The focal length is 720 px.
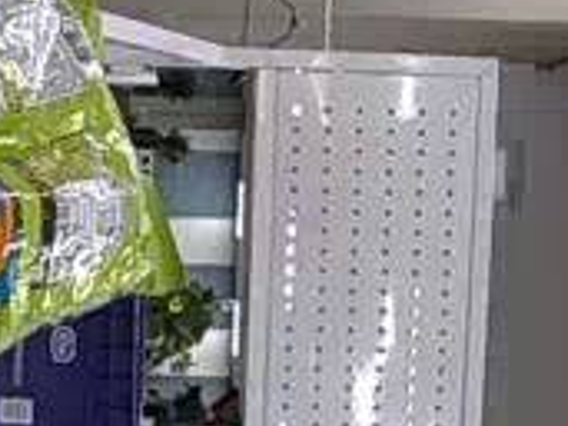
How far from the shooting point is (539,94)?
3.123m

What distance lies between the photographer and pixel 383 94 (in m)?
0.601

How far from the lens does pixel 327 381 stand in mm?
620

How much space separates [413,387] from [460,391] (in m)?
0.039

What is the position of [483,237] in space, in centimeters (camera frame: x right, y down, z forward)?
(15.8, 2.0, 62.7)

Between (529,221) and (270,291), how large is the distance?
9.089 ft

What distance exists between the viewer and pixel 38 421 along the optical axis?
140.0 cm

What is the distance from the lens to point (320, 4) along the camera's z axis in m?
2.216

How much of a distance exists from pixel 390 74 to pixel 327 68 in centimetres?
5.3

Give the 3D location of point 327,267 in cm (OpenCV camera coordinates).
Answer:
(3.2, 4.5, 60.9)

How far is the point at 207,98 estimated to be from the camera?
1101.2 centimetres

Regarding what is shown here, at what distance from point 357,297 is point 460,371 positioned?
0.353 feet

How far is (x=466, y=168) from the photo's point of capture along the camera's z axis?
61.9 centimetres

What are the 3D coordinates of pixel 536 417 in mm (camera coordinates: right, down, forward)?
(977, 810, 3104)

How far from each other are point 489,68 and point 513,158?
9.230ft

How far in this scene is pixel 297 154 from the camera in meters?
0.593

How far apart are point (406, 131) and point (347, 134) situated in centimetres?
4.8

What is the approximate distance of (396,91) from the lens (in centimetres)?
60.3
